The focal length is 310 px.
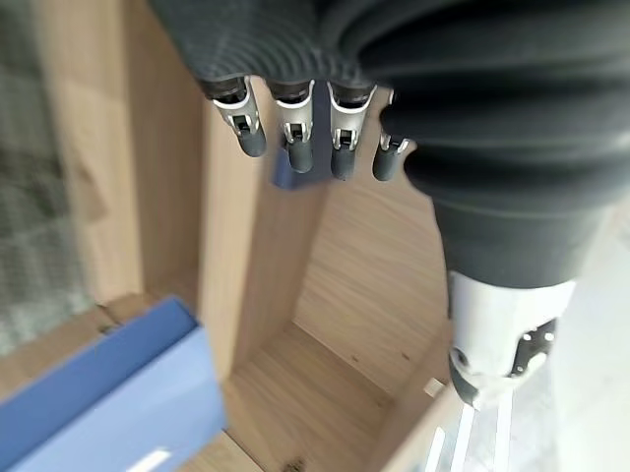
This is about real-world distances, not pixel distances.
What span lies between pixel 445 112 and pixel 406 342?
71.3 cm

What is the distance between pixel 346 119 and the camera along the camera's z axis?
0.473 ft

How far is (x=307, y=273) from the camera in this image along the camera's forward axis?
81.4cm

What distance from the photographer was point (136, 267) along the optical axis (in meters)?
0.810

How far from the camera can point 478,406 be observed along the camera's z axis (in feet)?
0.305

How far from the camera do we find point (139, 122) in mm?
643

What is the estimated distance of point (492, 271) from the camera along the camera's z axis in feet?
0.204

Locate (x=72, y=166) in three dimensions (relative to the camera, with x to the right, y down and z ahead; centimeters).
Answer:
(-50.6, -17.3, 62.7)

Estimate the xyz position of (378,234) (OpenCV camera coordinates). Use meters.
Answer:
(0.122, -0.037, 0.660)

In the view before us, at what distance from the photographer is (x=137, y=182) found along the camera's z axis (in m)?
0.703

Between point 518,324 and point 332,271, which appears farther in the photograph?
point 332,271

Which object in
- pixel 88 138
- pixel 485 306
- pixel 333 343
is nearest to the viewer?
pixel 485 306

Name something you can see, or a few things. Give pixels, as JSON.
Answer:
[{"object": "folder", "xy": [108, 393]}]

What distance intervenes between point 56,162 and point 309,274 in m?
0.588

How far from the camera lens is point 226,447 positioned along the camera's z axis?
60.1 centimetres

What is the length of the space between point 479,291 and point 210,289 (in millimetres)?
499

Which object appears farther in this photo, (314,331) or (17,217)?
(314,331)

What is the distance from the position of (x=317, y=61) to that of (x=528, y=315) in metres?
0.071
